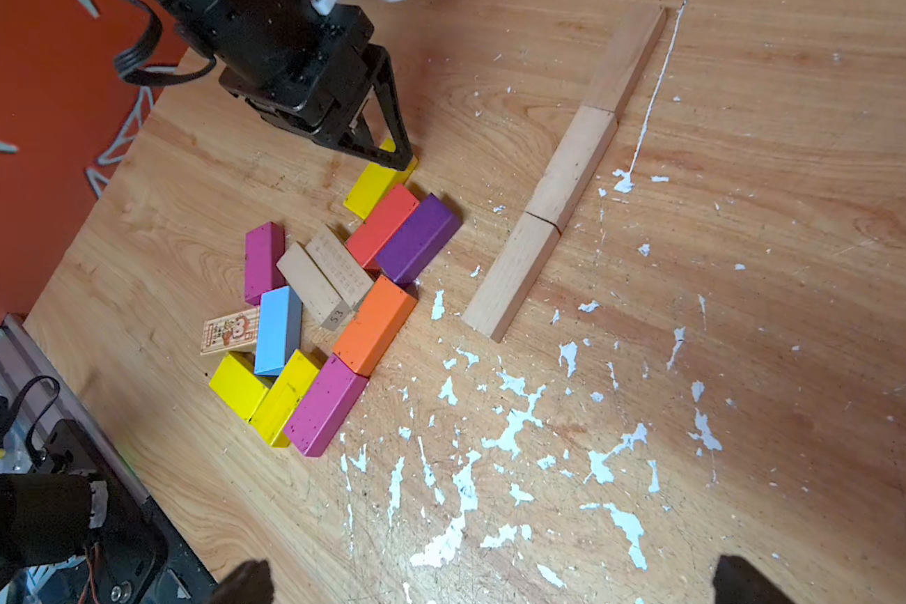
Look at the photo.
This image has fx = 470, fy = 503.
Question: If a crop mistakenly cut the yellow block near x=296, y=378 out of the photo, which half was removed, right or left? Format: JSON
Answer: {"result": "left"}

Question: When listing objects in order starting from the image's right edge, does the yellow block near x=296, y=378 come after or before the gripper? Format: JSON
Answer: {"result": "after"}

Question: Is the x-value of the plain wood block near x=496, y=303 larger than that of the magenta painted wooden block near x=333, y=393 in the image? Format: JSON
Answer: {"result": "yes"}

